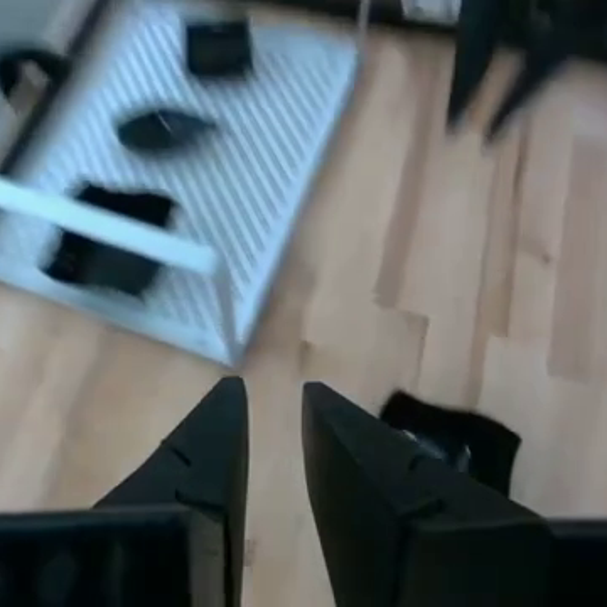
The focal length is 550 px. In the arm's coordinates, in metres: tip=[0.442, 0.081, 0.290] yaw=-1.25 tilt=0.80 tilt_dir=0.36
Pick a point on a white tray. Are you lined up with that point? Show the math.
White tray: at (277, 152)
Where the gripper would land if lowered straight down: (265, 522)
Gap right in the image ≈ 0.019 m
Gap up in the image ≈ 0.293 m
Image right, in the arm's axes = (cos(yaw), sin(yaw)) = (cos(-1.25), sin(-1.25)) = (0.315, -0.949)
Image up, in the arm's axes = (-sin(yaw), cos(yaw)) = (0.949, 0.315)
Move = gap right * image right + gap up * image up = 0.019 * (0.315, -0.949) + 0.293 * (0.949, 0.315) = (0.284, 0.074) m
Goal = tip + move = (0.442, 0.081) + (0.284, 0.074) = (0.726, 0.155) m
Distance to move = sqrt(0.284^2 + 0.074^2) = 0.293 m
Lined up (within 0.02 m)? 0.293 >= 0.02, so no
